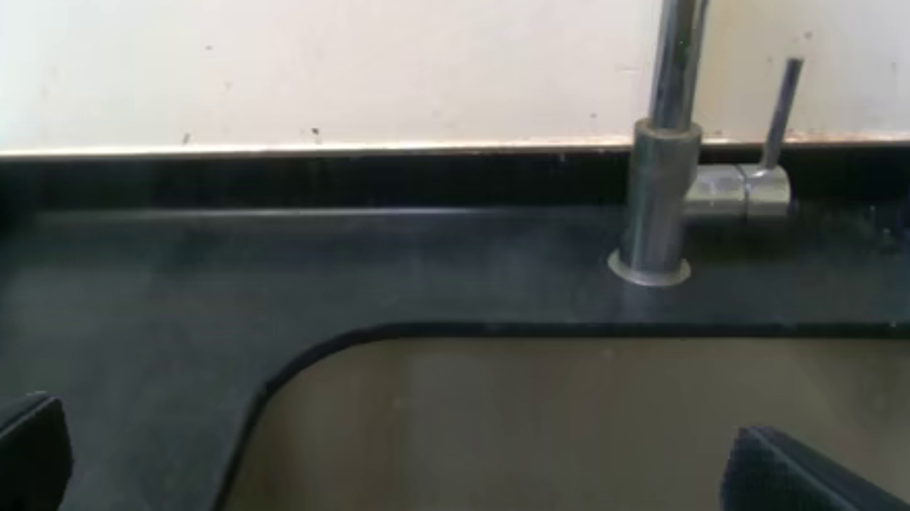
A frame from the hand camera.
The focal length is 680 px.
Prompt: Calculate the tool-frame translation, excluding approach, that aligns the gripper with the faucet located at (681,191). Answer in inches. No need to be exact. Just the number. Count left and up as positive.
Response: (-6, -4)

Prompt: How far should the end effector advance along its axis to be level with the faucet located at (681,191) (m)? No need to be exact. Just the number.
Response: 0.28

